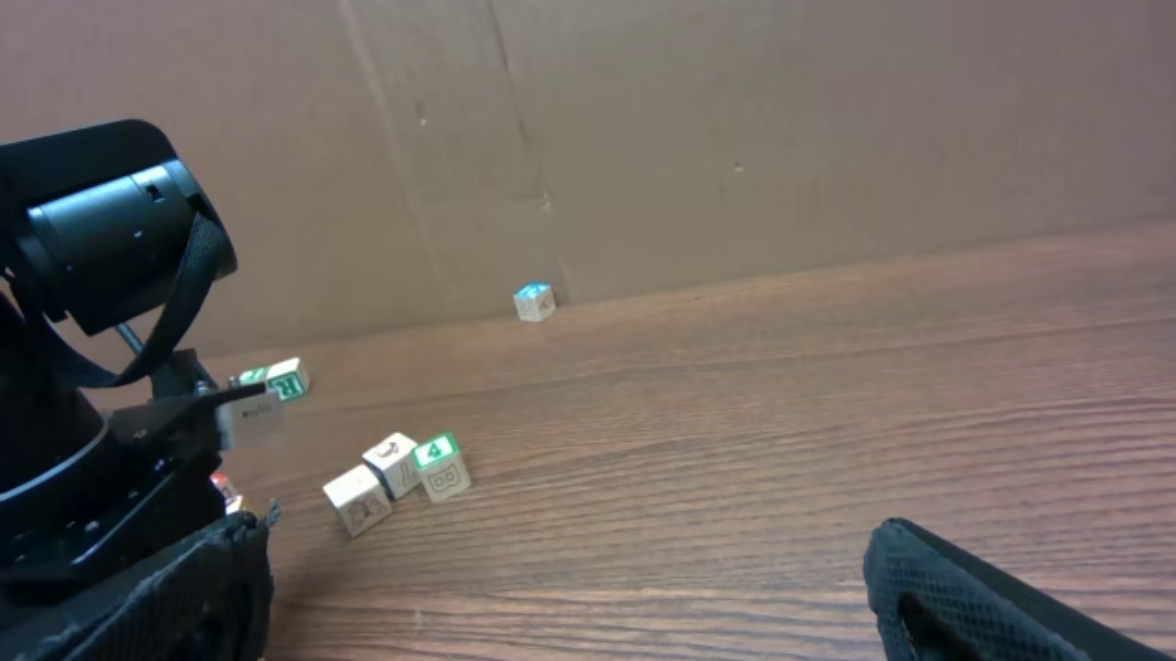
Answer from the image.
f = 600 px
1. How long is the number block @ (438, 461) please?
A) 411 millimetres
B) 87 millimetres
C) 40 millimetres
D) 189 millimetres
C) 40 millimetres
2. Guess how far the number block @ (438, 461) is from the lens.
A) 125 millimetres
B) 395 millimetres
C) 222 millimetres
B) 395 millimetres
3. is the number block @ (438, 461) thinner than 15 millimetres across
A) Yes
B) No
B) No
